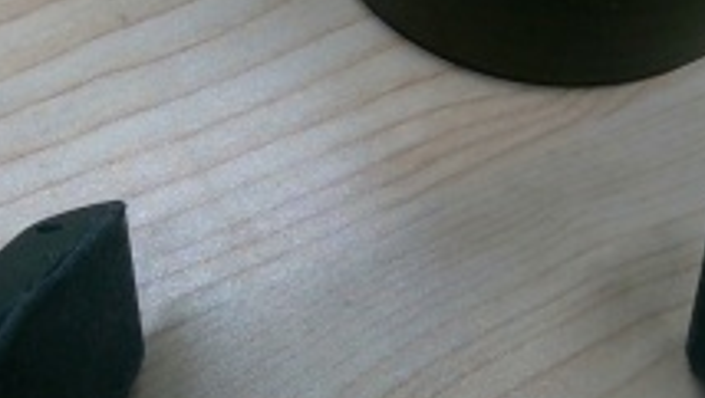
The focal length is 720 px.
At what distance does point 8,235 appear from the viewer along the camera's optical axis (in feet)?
0.356

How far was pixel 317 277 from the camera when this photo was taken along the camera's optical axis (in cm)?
10.4

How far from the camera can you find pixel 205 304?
0.102 m

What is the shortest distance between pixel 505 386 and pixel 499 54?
0.172 feet

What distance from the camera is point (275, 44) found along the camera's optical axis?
12.6 cm

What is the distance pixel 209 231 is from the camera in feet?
0.355

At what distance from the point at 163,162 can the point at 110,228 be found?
0.030 metres

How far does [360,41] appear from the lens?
0.414ft

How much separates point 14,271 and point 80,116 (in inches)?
1.95

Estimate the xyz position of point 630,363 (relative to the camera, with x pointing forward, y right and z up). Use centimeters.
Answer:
(9.7, 3.9, -2.3)

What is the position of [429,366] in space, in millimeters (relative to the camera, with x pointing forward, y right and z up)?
(97, 11, -23)

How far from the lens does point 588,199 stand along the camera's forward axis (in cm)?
11.0

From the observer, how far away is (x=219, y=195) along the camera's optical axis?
11.1cm

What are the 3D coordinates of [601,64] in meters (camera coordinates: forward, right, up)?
(0.114, 0.039, 0.021)

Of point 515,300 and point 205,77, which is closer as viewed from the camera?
point 515,300

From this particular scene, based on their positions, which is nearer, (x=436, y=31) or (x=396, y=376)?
(x=396, y=376)

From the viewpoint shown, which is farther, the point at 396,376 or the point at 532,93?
the point at 532,93

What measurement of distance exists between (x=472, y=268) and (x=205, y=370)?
0.041m

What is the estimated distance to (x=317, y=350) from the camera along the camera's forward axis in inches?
3.89

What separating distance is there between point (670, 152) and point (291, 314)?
0.215 ft

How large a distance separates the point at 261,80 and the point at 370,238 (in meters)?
0.035
